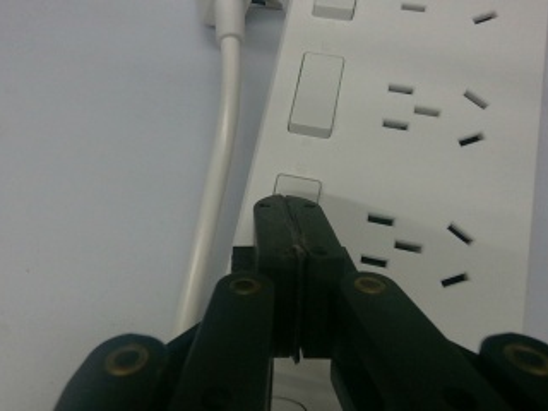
(1) Which side of the white plastic power strip do I nudge, right or left, so it ends up farther from the middle of the image?
Solution: left
(2) If the picture were gradually cropped from its right side, which of the switch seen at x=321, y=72 or the white plastic power strip would survive longer?
Solution: the switch
